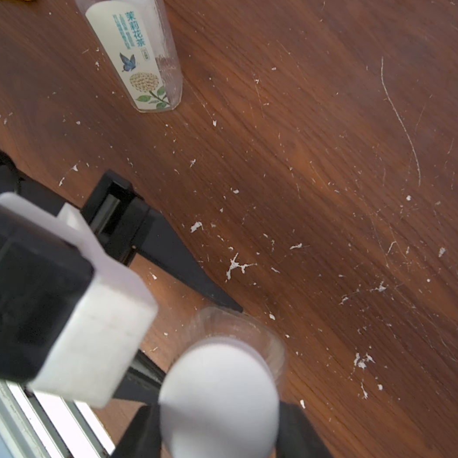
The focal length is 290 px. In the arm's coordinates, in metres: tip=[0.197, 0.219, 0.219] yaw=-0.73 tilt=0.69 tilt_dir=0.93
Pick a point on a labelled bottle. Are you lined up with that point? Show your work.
Labelled bottle: at (139, 57)
Spot straight below the gripper: (207, 421)
Error right in the image ≈ -0.073 m
Error up in the image ≈ 0.249 m
Image right, in the arm's axes = (cos(yaw), sin(yaw)) = (cos(-0.73), sin(-0.73)) = (0.745, -0.667)
Image up, in the arm's axes = (-sin(yaw), cos(yaw)) = (0.667, 0.745)
Move = error right * image right + error up * image up = -0.073 * (0.745, -0.667) + 0.249 * (0.667, 0.745) = (0.112, 0.234) m
New position = tip + move = (0.197, 0.219) + (0.112, 0.234) = (0.309, 0.453) m
Length of the move = sqrt(0.112^2 + 0.234^2) = 0.259 m
Lined up (within 0.02 m)? 0.259 >= 0.02, so no
